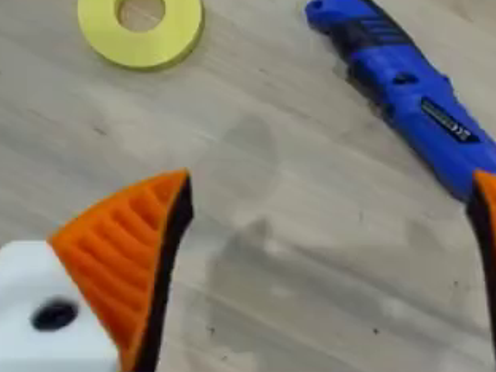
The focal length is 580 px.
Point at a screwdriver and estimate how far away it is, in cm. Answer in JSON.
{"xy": [407, 89], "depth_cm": 42.1}
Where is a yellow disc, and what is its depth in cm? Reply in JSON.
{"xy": [142, 10], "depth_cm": 44.3}
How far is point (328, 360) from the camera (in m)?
0.43
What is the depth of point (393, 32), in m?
0.43
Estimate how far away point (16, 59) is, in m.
0.43
